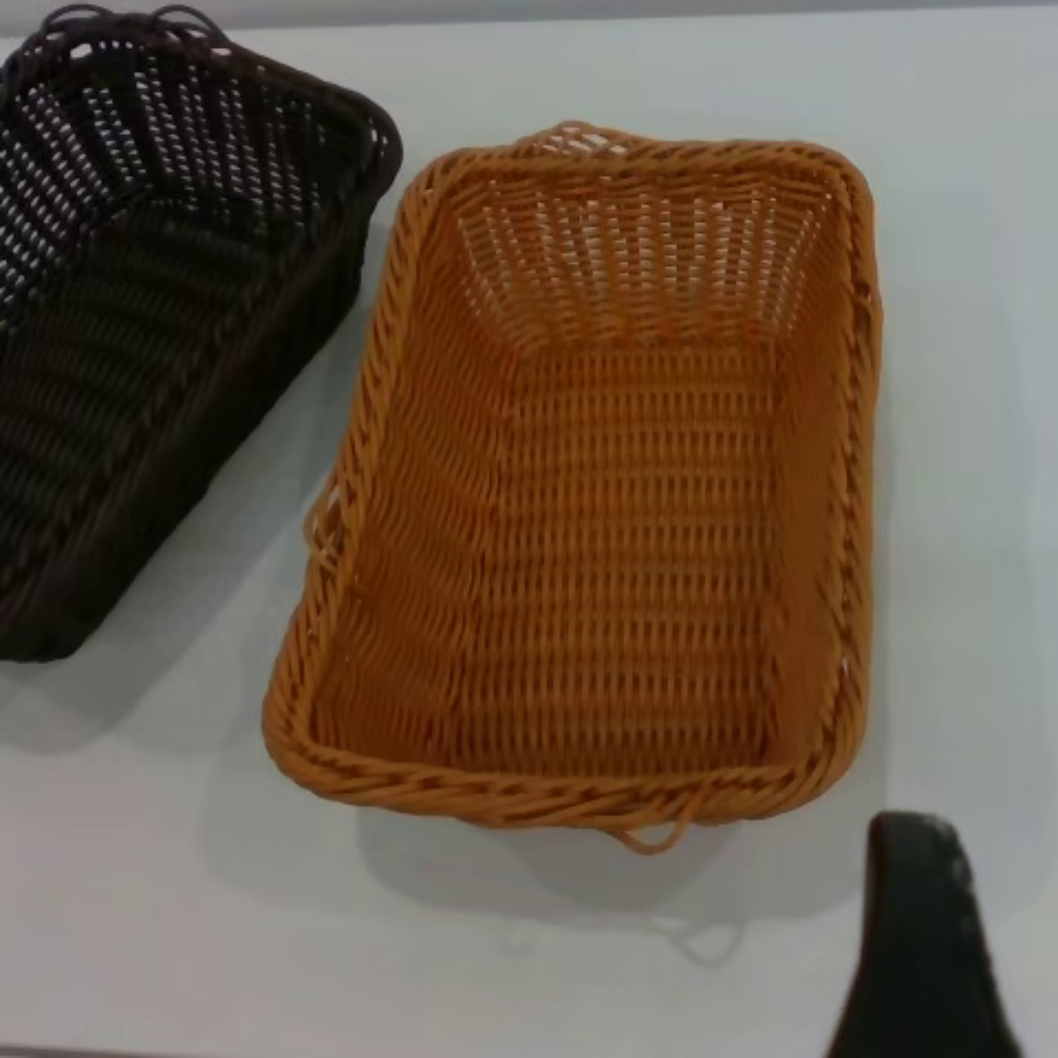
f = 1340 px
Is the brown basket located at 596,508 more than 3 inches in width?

Yes

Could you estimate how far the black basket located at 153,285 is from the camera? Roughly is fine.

25 inches

